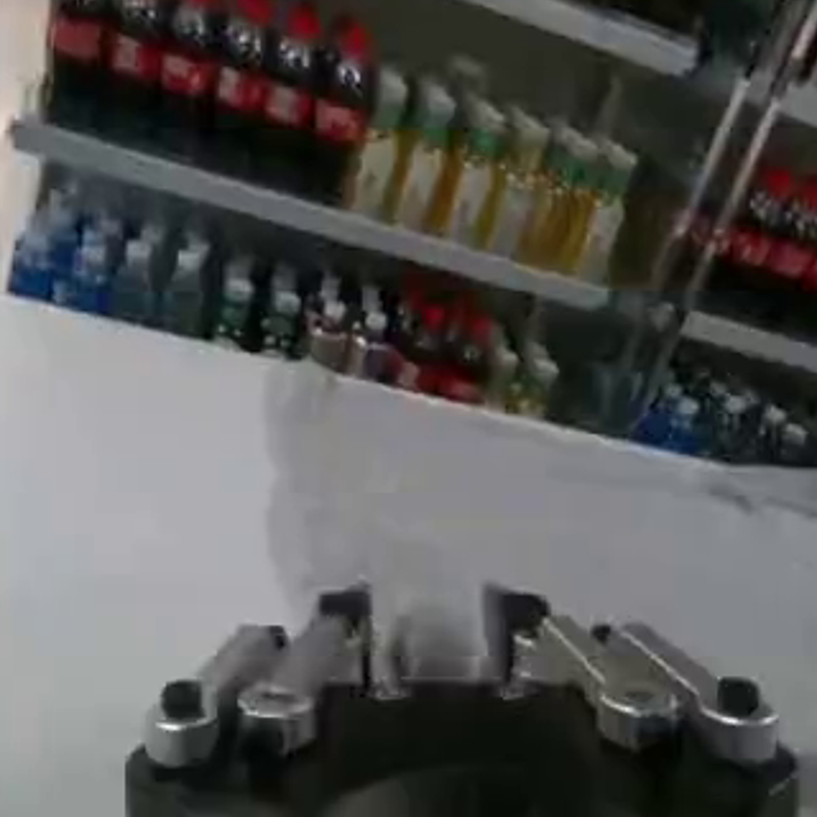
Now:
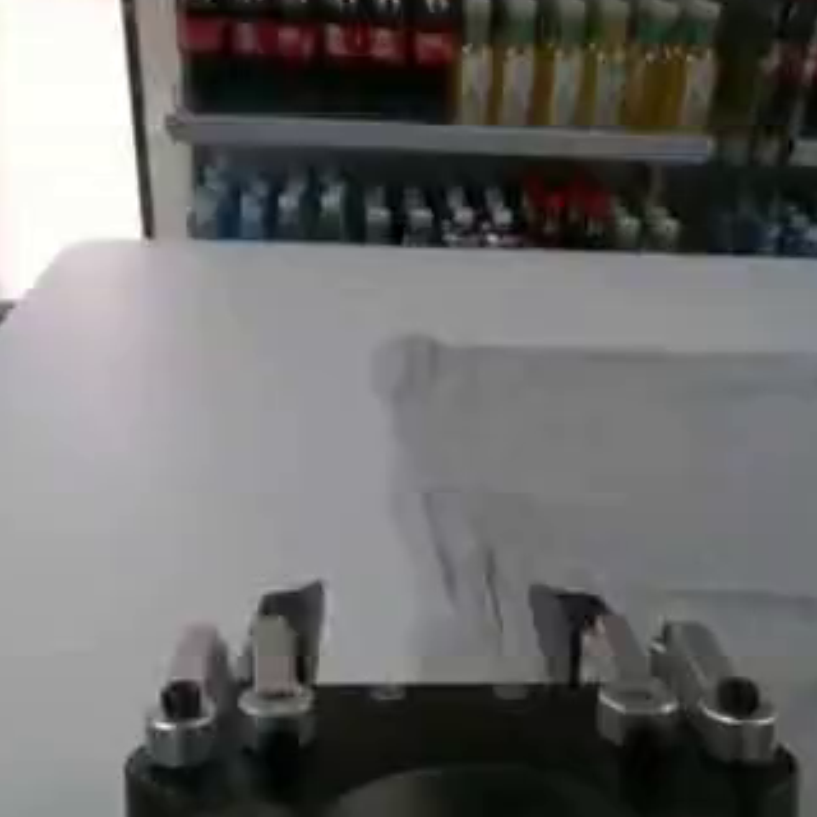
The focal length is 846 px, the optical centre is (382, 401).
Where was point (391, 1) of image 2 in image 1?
[300, 61]
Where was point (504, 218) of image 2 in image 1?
[377, 322]
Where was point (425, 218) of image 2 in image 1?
[291, 303]
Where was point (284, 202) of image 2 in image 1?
[134, 249]
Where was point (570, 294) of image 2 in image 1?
[462, 469]
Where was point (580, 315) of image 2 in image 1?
[474, 505]
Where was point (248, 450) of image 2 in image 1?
out of view
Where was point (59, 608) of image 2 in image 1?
out of view
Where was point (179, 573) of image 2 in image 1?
out of view
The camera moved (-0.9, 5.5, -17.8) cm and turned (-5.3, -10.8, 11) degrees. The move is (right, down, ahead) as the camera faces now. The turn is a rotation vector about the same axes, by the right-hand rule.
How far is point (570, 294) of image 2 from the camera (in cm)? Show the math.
Same point in image 1: (462, 469)
Lens distortion: small
Corrected for the turn = (462, 469) rotated by (5.3, 10.8, -11) degrees = (631, 359)
Parallax in y = 359 - 294 = 65 px
Pixels from centre = 359 - 401 = -42 px
Depth = (focal length * move down - pixels from centre * move ahead) / parallax = (846 * 5.5 - (-42) * (-17.8)) / 65 = (4653 - 747.6) / 65 = 3905.4 / 65 = 60.1 cm
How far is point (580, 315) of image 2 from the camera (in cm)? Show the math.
Same point in image 1: (474, 505)
Lens distortion: small
Corrected for the turn = (474, 505) rotated by (5.3, 10.8, -11) degrees = (650, 393)
Parallax in y = 393 - 315 = 78 px
Pixels from centre = 393 - 401 = -8 px
Depth = (focal length * move down - pixels from centre * move ahead) / parallax = (846 * 5.5 - (-8) * (-17.8)) / 78 = (4653 - 142.4) / 78 = 4510.6 / 78 = 57.8 cm
